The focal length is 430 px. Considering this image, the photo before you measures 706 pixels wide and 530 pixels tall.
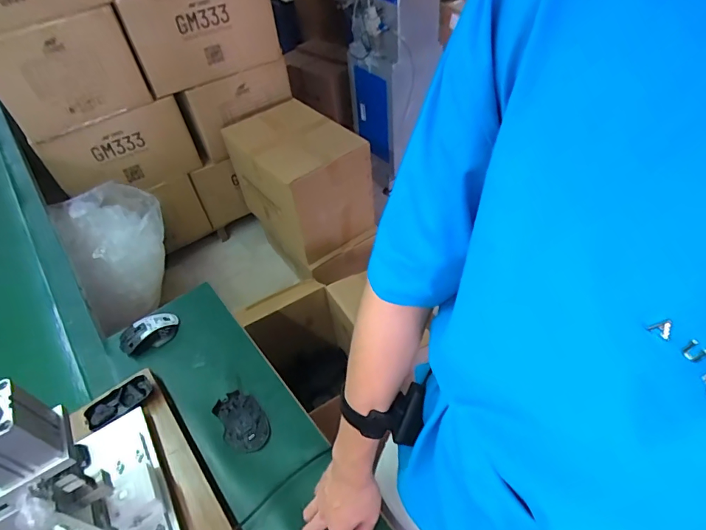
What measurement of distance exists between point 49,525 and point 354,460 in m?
0.33

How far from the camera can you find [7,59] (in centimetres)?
122.1

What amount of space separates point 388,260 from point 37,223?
1342 mm

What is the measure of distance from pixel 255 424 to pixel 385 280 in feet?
1.56

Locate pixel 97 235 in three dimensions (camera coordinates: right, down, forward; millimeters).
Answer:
(-819, -96, 1392)

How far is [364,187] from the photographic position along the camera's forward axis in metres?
1.75

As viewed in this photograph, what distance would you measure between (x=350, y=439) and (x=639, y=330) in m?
0.35

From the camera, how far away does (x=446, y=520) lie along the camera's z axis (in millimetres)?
426

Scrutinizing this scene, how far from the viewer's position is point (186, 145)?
1.72m

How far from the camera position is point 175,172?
1.77m

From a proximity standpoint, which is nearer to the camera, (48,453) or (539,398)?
(539,398)

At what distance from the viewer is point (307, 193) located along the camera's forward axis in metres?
1.53

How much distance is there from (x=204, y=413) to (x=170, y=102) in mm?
1243

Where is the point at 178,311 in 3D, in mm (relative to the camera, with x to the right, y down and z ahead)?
(-369, 99, 921)

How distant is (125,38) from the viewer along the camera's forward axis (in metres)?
1.34

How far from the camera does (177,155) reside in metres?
1.73

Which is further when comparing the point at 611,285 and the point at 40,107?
the point at 40,107

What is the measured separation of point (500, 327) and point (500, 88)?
0.496 ft

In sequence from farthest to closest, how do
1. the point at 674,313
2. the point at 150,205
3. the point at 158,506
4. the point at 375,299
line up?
the point at 150,205
the point at 158,506
the point at 375,299
the point at 674,313

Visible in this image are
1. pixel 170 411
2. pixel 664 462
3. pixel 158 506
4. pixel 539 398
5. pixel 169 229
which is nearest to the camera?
pixel 664 462

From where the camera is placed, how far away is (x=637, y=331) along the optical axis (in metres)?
0.22

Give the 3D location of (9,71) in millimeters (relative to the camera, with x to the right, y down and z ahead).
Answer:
(-994, -559, 1257)

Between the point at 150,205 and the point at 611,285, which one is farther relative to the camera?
the point at 150,205
